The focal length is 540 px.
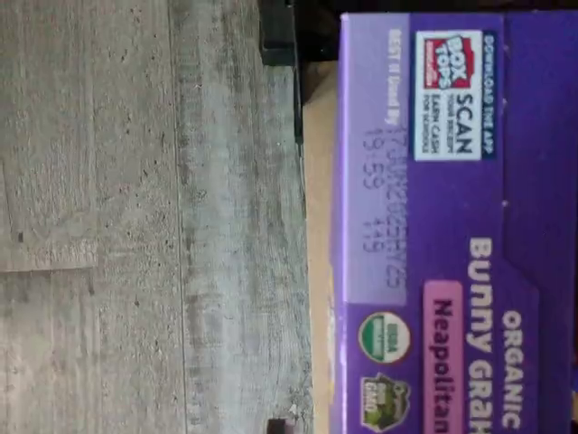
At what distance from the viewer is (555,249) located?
0.104 meters

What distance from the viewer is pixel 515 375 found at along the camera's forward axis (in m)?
0.103

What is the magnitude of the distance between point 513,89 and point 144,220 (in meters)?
0.314

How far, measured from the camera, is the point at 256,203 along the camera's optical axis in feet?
1.251

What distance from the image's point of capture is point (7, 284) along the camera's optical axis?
1.244 feet

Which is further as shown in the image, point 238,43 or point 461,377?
point 238,43

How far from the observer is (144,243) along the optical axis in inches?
14.96

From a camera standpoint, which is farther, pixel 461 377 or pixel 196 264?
pixel 196 264

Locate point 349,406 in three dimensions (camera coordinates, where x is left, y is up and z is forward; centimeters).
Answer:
(-1.0, -3.5, 10.6)

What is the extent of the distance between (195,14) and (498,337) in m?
0.348

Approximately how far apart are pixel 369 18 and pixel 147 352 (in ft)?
1.050

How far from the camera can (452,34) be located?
0.106 m

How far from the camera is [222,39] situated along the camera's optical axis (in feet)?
1.265

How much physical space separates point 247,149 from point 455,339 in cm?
29.6

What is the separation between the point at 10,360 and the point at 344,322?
34.7 centimetres

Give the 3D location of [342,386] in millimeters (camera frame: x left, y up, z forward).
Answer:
(-9, -32, 108)

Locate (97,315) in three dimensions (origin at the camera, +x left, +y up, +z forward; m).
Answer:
(0.137, -0.061, 0.378)

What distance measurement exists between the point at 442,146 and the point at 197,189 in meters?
0.294

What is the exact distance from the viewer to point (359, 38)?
0.351 ft

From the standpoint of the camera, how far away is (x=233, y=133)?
0.383 metres

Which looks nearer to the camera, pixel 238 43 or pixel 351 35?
pixel 351 35
